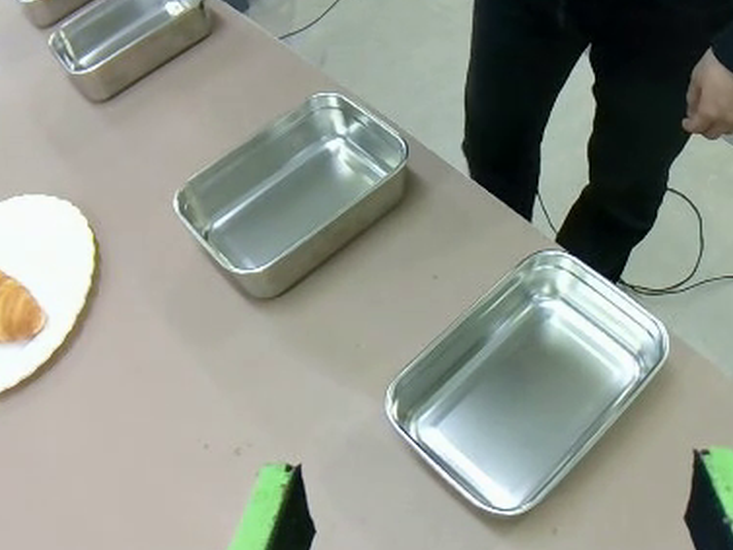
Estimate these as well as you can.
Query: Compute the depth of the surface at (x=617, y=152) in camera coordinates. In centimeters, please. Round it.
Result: approximately 100 centimetres
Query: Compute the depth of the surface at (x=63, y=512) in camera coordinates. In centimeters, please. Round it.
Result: approximately 50 centimetres
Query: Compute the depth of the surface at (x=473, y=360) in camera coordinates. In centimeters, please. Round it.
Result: approximately 52 centimetres
